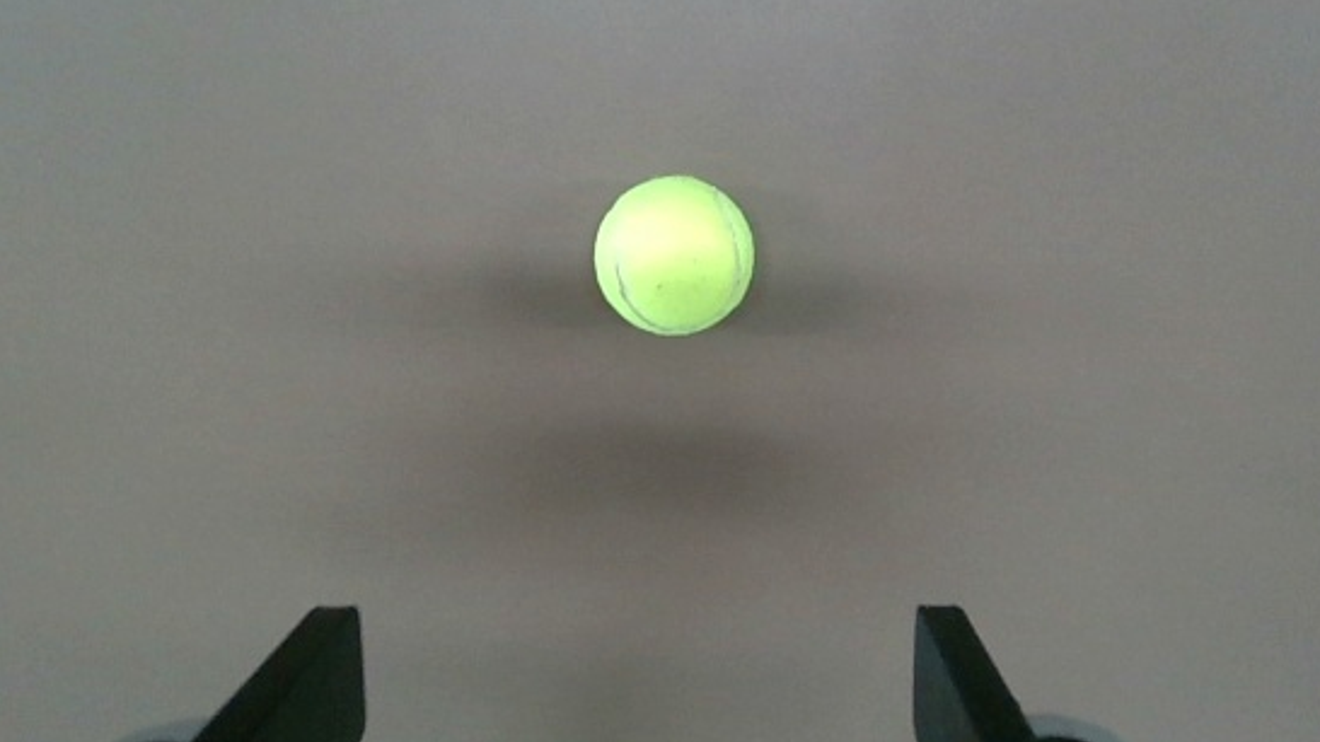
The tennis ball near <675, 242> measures 6.4 cm across.
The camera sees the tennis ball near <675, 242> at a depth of 37.1 cm.
